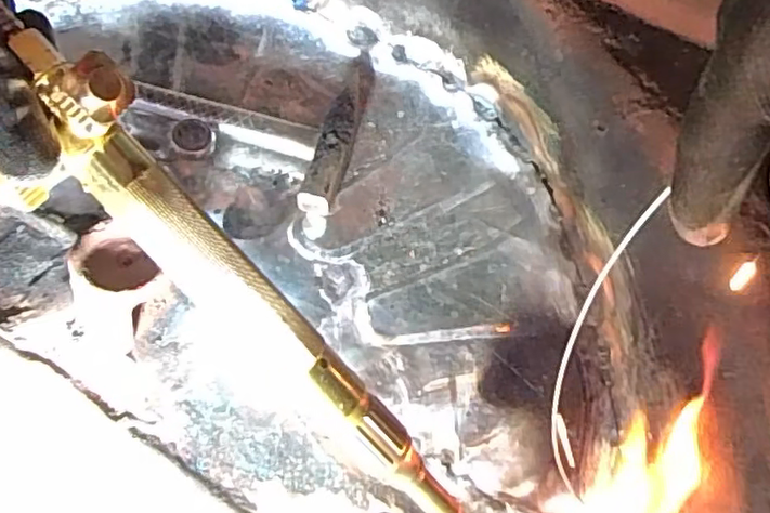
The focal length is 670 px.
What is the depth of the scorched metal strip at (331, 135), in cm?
47.2
